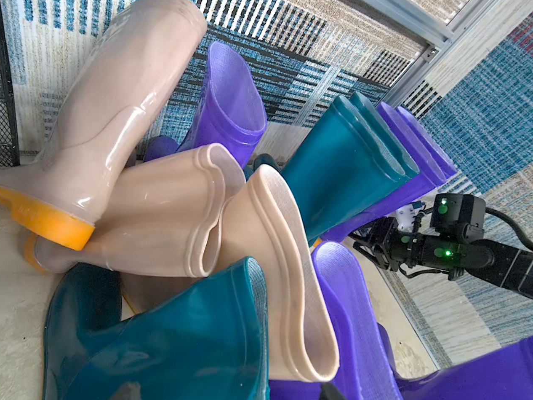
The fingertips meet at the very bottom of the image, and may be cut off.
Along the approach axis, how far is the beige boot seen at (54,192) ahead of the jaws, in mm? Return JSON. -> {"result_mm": 201}
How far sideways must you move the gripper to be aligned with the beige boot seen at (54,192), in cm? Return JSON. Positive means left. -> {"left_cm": 17.0}
